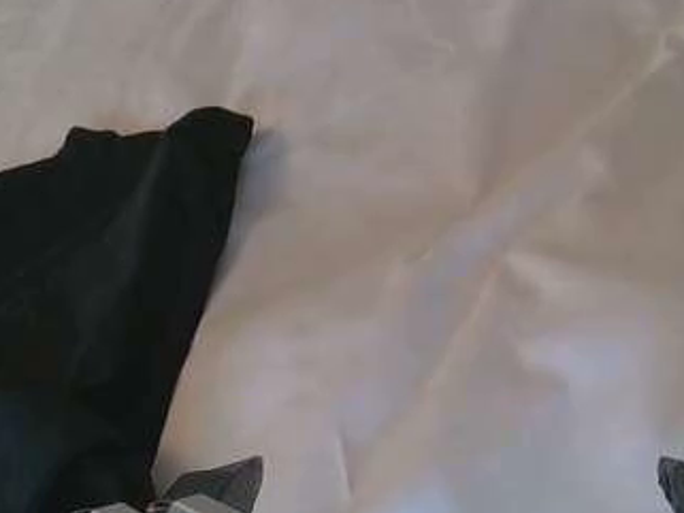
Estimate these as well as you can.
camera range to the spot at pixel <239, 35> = 55.4 cm
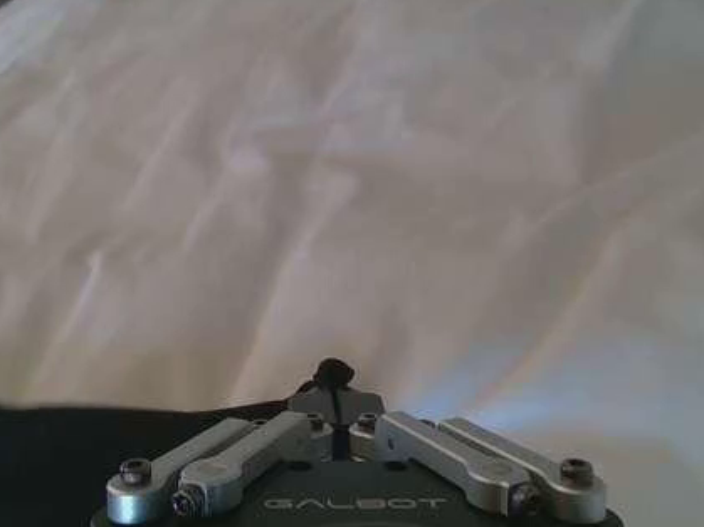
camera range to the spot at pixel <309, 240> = 33.2 cm
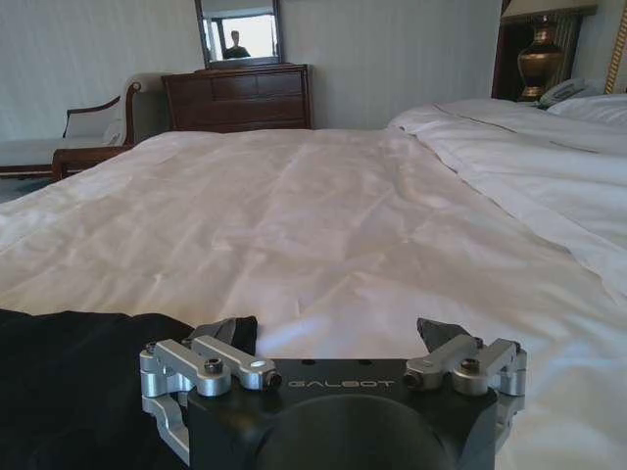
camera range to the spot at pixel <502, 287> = 42.5 cm
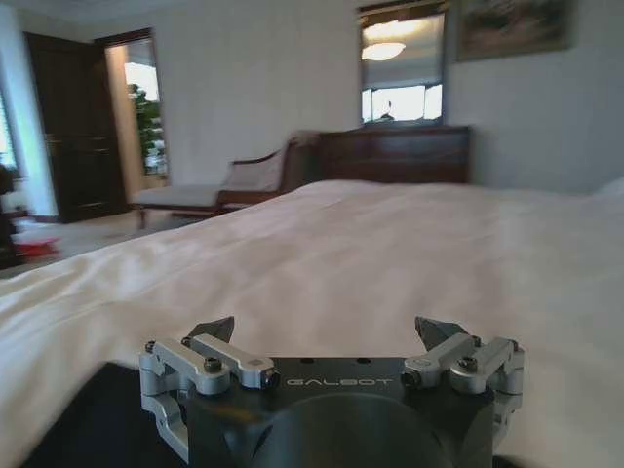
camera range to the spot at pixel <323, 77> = 345.4 cm
